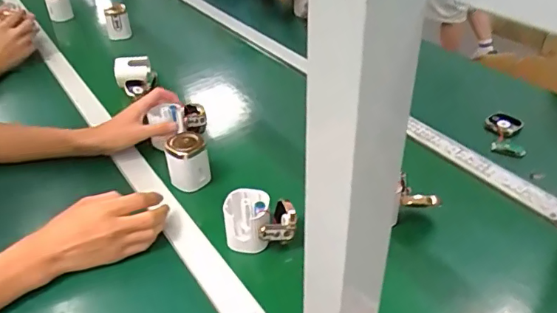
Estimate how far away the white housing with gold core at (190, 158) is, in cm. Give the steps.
Edge pixels: (181, 132), (194, 191)
Real size ≈ 9.1 cm
Size in pixels = √((194 − 181)² + (191 − 132)²) = 60 px
Focal length ≈ 490 px
Depth = focal length × real size / size in pixels = 490 × 9.1 / 60 = 74.3 cm
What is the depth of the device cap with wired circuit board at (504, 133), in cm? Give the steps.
Edge pixels: (505, 113), (505, 155)
Real size ≈ 7.0 cm
Size in pixels = 155 − 113 = 42 px
Depth = focal length × real size / size in pixels = 490 × 7.0 / 42 = 81.7 cm
